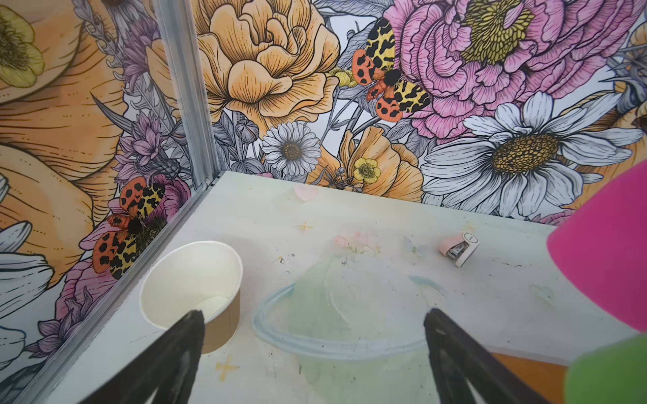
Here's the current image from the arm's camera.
Can you see if the paper cup at (196,290) is left of the fingertips?
yes
How far does the hand have to reach forward to get level with the paper cup at (196,290) in cm? Leave out the unit.
13.0
By how much, and which way, is the small stapler at (458,249) off to the side of the gripper in cm? Leave out the unit. Count right as positive.
23.7
How much more forward travel do the fingers need to be level with the small stapler at (458,249) in cm? Leave out the unit.
22.9
